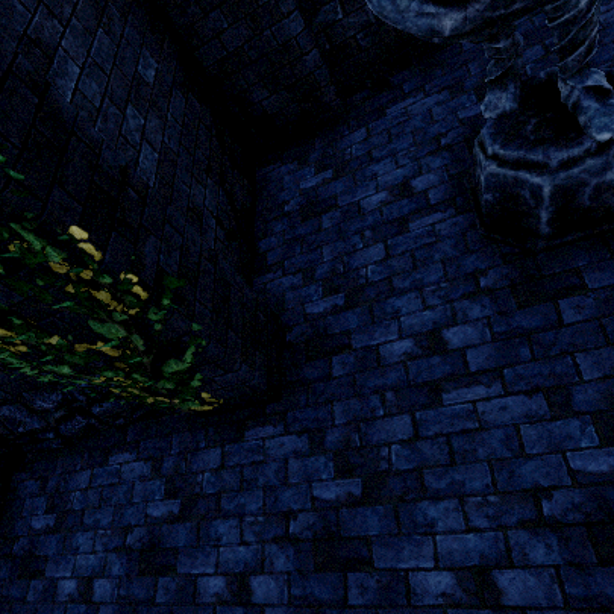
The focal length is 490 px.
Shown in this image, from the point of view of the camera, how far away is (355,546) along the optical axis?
117 inches

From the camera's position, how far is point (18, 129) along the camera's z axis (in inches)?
82.0

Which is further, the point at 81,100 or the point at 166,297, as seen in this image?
the point at 81,100

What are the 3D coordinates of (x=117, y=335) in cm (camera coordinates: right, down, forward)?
(-112, 17, 271)

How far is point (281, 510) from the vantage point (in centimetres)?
330

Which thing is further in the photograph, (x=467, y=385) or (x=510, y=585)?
(x=467, y=385)

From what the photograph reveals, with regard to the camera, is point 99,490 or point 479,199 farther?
point 99,490

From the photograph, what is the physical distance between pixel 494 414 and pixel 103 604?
3.21 m

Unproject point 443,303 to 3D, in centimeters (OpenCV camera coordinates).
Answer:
(93, -1, 361)

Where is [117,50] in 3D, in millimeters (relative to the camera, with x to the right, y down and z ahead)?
(-1422, -1895, 3562)

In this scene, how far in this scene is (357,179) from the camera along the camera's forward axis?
4.67 m

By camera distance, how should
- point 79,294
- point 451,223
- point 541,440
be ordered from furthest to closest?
point 451,223
point 541,440
point 79,294

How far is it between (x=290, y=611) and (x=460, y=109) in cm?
416

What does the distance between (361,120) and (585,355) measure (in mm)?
3136

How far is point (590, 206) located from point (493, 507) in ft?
6.19

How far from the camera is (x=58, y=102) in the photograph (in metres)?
2.38

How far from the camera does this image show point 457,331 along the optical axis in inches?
136

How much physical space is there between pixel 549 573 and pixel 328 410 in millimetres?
1572

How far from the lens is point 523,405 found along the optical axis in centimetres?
303

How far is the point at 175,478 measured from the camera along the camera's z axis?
12.5 ft

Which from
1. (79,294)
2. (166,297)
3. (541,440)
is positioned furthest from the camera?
(541,440)

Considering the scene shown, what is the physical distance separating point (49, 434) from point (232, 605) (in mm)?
2527

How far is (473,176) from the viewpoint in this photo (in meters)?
3.80
